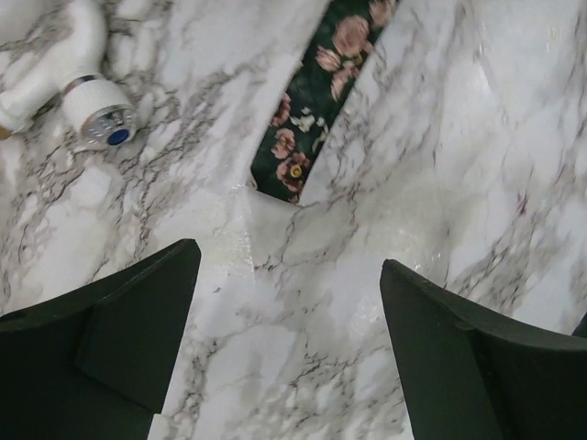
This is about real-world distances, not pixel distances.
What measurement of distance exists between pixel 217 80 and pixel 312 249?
0.13 metres

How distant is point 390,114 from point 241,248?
13.6 centimetres

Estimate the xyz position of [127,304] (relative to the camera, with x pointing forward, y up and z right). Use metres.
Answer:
(0.094, -0.021, -0.044)

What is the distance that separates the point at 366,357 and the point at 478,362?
0.649 feet

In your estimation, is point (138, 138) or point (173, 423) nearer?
point (138, 138)

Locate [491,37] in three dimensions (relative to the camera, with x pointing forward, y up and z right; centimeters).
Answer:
(22.6, 11.9, 12.4)

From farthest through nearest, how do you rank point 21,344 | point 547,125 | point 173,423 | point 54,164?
point 173,423 → point 54,164 → point 547,125 → point 21,344

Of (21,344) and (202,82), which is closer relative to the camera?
(21,344)

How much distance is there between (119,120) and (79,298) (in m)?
0.16

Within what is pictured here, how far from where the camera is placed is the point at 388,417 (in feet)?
0.87

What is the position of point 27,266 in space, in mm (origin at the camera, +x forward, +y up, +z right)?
(266, -31, -201)

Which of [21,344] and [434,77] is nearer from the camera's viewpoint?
[21,344]

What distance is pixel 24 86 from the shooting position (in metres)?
0.23

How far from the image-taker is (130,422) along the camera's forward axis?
0.10 meters

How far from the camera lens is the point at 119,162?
251 millimetres

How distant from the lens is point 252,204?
250 millimetres

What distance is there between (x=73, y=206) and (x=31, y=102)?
73 millimetres

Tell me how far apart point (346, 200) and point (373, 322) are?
0.09 m

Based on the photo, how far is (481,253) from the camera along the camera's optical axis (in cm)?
24.5

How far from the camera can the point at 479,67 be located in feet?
0.75

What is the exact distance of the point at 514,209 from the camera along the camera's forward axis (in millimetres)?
240

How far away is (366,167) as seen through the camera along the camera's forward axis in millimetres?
242

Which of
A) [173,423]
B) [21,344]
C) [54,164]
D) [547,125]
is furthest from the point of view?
[173,423]
